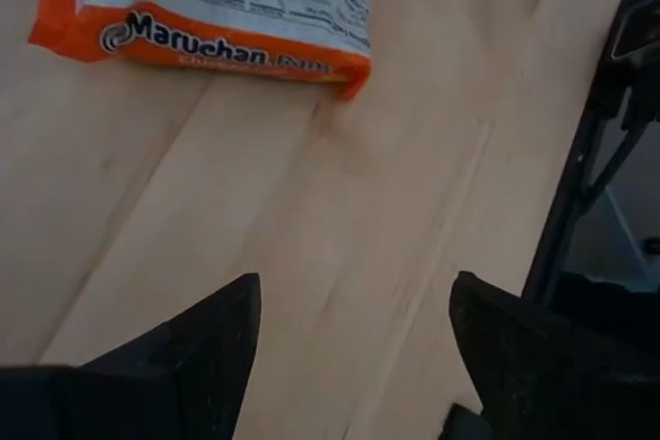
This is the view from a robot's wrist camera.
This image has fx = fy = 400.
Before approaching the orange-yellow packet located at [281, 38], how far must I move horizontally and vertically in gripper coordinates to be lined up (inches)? 1.1 in to the left, 2.8 in up
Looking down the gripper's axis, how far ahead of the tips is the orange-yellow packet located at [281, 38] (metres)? Around 0.075 m
